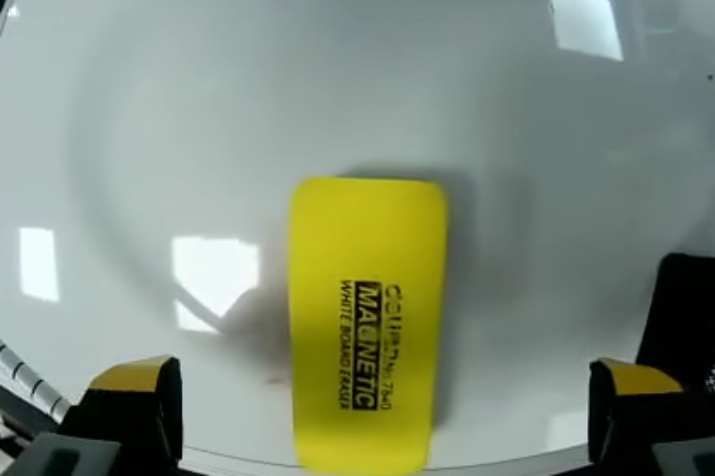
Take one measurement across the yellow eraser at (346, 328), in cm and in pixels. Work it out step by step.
Real size: about 4.7 cm
Endpoints: (291, 328), (439, 328)
Size in pixels = 439 - 291 = 148 px
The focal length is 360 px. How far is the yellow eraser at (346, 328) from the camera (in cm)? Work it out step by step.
Distance from the camera = focal length * real size / size in pixels = 360 * 4.7 / 148 = 11.4 cm
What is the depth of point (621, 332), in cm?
14.0
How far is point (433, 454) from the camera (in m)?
0.14
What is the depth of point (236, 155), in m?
0.14
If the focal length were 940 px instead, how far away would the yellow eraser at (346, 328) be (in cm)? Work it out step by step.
Distance from the camera = focal length * real size / size in pixels = 940 * 4.7 / 148 = 29.9 cm
